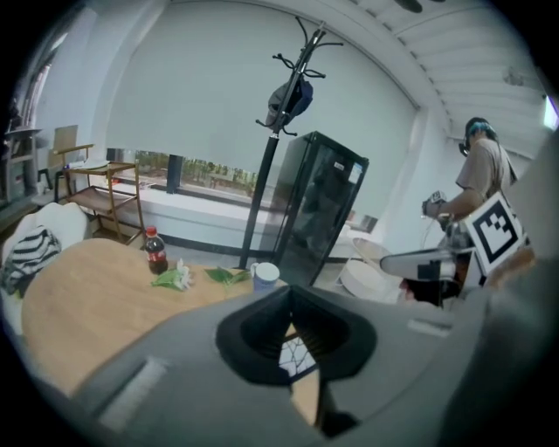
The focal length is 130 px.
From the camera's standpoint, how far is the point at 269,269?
37.5 centimetres

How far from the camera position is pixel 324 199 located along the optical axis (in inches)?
25.42

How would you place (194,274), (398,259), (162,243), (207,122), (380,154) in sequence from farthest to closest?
(380,154), (207,122), (194,274), (162,243), (398,259)

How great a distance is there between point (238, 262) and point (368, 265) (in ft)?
4.279

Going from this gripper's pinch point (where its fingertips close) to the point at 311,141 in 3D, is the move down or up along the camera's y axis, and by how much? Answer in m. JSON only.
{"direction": "up", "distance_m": 0.395}

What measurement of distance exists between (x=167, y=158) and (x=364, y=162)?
147.0 centimetres

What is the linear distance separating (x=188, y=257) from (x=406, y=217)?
7.718 ft

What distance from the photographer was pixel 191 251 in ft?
3.018

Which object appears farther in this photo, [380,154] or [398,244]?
[398,244]

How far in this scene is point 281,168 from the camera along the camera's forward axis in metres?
0.881

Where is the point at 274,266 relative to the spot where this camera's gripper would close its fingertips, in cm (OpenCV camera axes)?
(-3.9, 8.9, 28.2)

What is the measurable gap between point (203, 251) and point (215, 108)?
1122mm

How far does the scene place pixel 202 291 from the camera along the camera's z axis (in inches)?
12.36

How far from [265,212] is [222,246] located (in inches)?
19.20

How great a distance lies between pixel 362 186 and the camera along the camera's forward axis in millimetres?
1329

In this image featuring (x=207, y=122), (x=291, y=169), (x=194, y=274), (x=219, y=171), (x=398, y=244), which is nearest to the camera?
(x=194, y=274)

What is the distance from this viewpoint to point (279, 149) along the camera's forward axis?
3.239 feet

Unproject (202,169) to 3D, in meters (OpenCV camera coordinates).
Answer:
(-0.728, -0.450, 1.013)

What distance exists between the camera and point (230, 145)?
889 millimetres

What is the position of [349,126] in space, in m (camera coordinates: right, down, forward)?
(0.610, -0.888, 1.008)

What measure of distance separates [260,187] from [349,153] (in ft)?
1.535

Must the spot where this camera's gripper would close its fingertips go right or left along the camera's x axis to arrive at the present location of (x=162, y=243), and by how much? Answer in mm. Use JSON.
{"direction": "left", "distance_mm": 342}

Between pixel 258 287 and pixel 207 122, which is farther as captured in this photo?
pixel 207 122

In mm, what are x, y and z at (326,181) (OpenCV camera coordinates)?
(199, -190, 603)

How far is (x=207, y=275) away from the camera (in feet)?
1.202

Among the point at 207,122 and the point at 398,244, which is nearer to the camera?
the point at 207,122

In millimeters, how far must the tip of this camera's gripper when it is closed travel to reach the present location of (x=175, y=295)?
368
